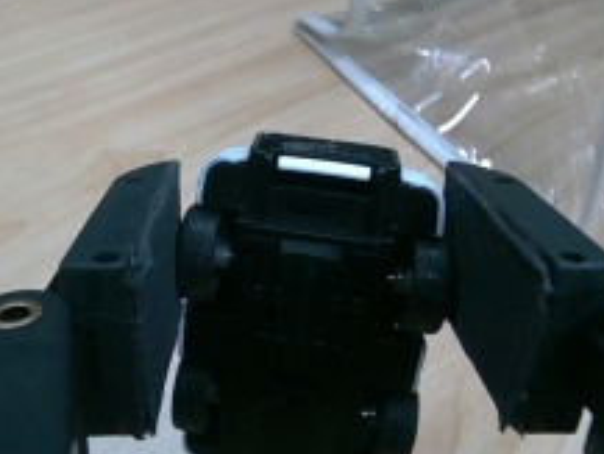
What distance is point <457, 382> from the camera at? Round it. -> Around 21 centimetres.
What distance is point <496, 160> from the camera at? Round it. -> Around 29 centimetres.
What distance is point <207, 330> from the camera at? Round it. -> Around 10 centimetres.
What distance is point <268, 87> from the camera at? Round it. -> Around 31 centimetres.
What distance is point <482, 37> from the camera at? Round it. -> Around 36 centimetres.
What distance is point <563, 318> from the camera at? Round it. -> Around 8 centimetres.
